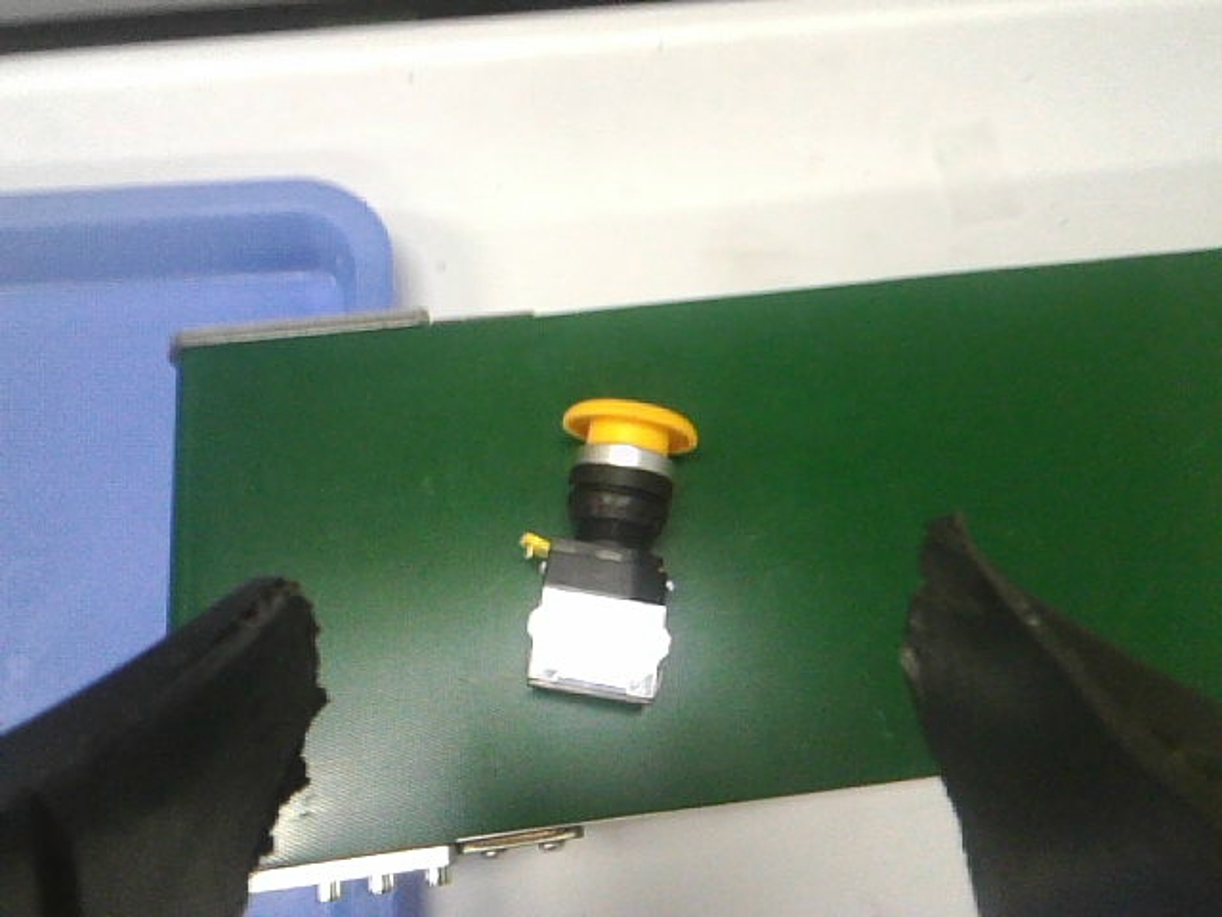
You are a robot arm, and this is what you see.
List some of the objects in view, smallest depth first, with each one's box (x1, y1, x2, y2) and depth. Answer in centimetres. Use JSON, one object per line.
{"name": "yellow emergency stop button", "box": [563, 399, 699, 455], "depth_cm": 26.6}
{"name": "dark green board", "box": [174, 252, 1222, 864], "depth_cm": 28.9}
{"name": "blue plastic tray", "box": [0, 181, 393, 730], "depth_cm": 35.9}

